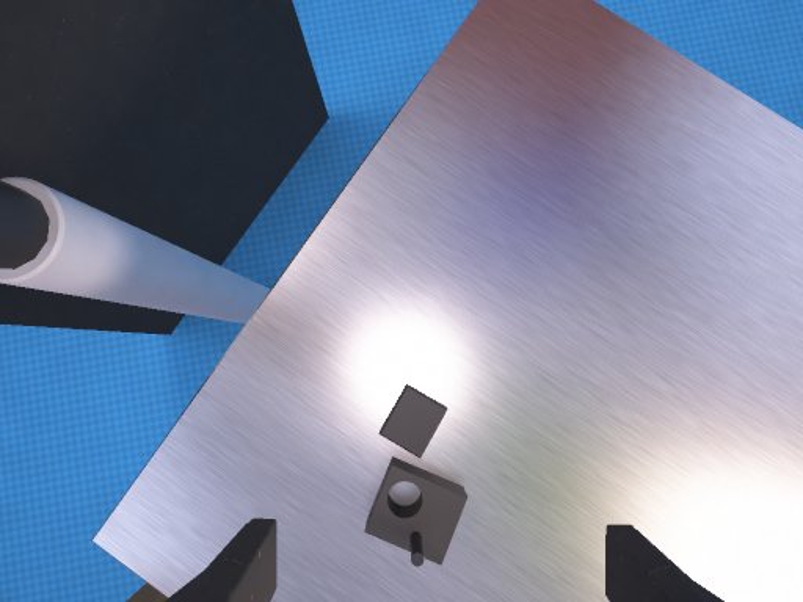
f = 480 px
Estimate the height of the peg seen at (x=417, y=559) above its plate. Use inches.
1.5
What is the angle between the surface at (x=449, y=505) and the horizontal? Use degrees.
0
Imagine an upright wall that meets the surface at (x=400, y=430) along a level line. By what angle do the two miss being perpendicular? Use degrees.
0
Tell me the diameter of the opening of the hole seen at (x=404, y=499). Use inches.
1.1
